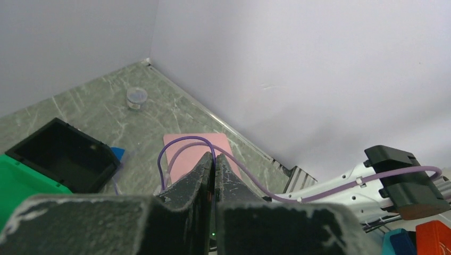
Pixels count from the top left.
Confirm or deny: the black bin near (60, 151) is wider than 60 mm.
yes
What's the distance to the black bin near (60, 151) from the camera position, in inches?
Approximately 22.1 in.
